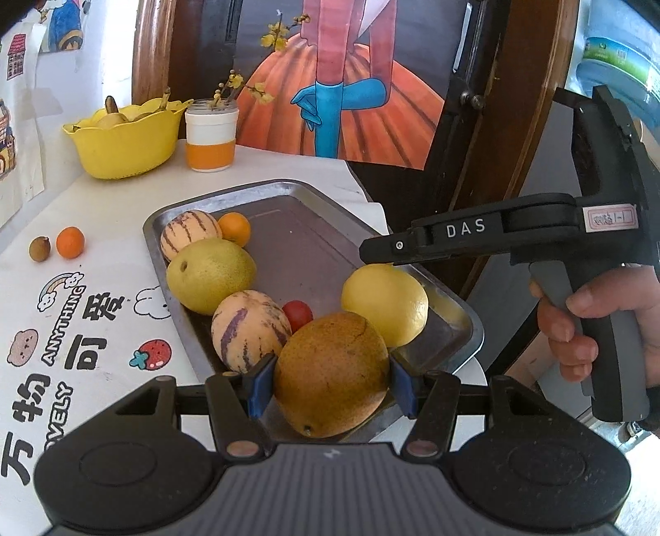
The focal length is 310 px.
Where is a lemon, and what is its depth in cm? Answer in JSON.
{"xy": [386, 305], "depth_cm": 18.5}
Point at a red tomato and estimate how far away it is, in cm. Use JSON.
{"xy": [298, 314], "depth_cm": 20.2}
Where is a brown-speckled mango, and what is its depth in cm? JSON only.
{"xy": [332, 373], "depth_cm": 11.5}
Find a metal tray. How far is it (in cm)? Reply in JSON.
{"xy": [314, 194], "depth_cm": 34.8}
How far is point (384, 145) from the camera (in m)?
0.81
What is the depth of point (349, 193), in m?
0.42
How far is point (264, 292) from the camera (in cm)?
23.8
